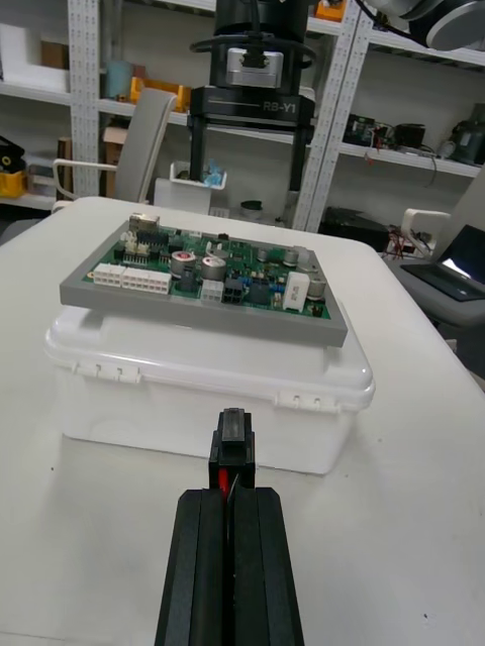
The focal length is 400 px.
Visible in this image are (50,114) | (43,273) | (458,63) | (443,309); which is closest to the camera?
(43,273)

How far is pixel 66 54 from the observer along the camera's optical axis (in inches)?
94.31

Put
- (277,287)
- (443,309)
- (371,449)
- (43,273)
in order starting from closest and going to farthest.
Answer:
1. (277,287)
2. (371,449)
3. (43,273)
4. (443,309)

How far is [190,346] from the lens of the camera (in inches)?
11.08

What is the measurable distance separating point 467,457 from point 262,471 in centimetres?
21.3

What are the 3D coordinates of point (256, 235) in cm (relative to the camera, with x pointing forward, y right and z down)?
(89.3, 3.8, -19.4)

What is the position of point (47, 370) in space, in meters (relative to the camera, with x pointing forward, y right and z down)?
(0.397, -0.192, 0.050)

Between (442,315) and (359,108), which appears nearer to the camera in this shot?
(442,315)

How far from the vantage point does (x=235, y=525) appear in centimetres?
9.5

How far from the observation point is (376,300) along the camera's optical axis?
0.696 metres

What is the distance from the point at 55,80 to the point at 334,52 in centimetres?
164.4

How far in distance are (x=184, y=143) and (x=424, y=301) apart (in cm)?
197.8

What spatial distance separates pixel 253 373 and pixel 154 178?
268.4 centimetres

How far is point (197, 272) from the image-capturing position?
0.311m

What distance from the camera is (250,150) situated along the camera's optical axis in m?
2.743

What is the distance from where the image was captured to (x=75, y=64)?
2.186m

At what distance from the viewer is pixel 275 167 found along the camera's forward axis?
110.06 inches

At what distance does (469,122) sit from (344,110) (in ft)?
3.132

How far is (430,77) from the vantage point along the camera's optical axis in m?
2.608

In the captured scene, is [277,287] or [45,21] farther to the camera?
[45,21]

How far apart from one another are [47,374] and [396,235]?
9.099ft

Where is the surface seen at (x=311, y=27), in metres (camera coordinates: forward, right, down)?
(2.125, 0.393, -1.598)

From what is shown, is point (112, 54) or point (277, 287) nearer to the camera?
point (277, 287)
